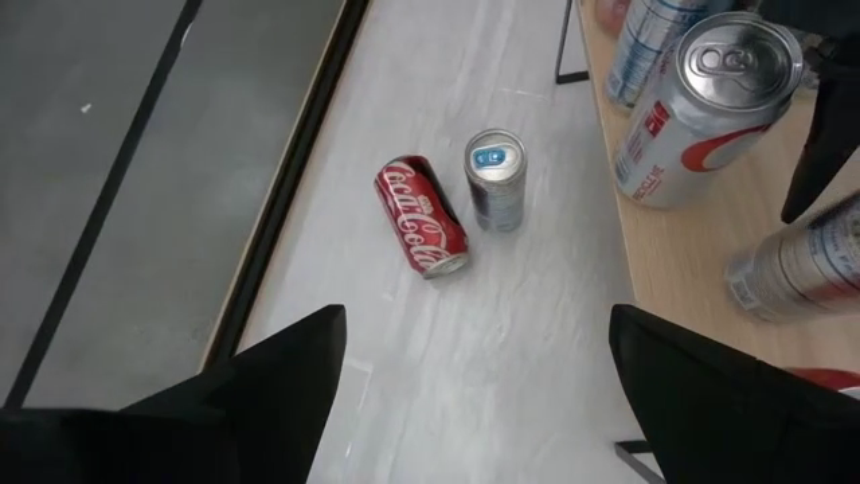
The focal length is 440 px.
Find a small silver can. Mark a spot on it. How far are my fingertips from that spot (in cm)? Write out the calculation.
Where the fingertips would meet: pixel (474, 322), depth ≈ 11.0 cm
Small silver can: pixel (496, 180), depth ≈ 35.2 cm
Forward = object depth - fingertip depth = 35.2 - 11.0 = 24.2 cm
Right of the fingertips ≈ 4.1 cm
Down from the fingertips ≈ -7.2 cm
Total distance = √(forward² + right² + down²) = √(24.2² + 4.1² + (-7.2)²) = 25.6 cm
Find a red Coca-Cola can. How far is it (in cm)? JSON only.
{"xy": [419, 219], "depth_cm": 42.6}
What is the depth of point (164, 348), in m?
1.45
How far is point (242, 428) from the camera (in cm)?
6.2
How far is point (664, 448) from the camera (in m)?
0.08
